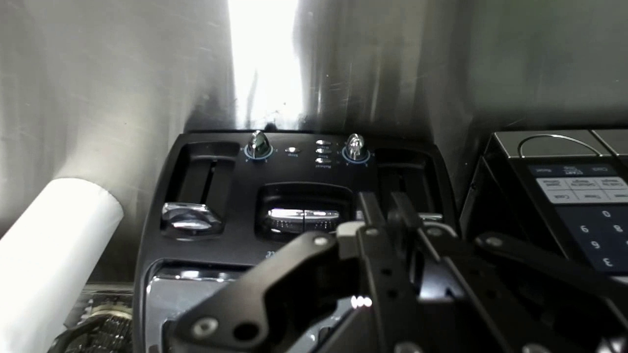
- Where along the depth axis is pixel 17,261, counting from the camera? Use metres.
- 0.347 m
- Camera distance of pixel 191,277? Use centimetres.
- 27.0 cm
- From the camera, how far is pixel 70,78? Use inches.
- 13.1 in
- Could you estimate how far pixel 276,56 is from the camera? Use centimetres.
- 31.6 cm
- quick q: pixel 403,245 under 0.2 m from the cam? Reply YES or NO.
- YES
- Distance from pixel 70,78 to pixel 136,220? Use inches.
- 7.5 in
